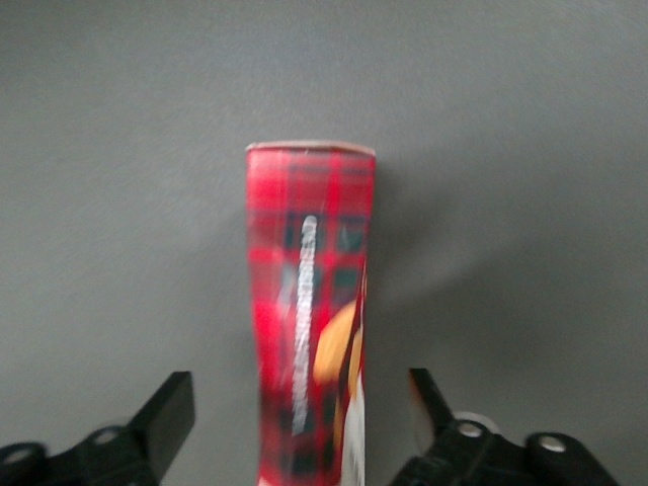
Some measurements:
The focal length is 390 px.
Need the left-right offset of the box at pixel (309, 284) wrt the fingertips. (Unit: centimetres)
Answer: 0.6 centimetres right
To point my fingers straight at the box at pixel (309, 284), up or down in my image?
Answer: Up
